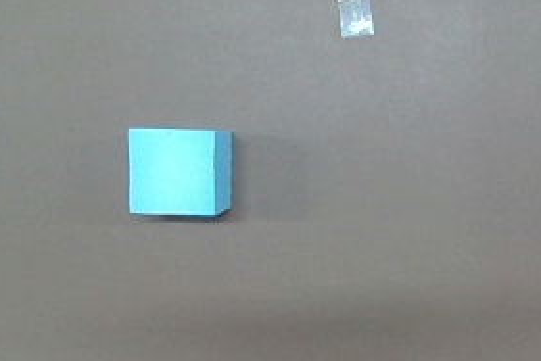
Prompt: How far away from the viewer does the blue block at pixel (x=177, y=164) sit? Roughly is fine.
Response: 53 centimetres

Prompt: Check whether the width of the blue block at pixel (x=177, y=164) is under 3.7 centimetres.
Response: no

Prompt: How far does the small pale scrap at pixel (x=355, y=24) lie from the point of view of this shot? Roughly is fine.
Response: 56 centimetres

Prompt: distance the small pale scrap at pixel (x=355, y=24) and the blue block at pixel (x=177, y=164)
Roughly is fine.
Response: 17 centimetres

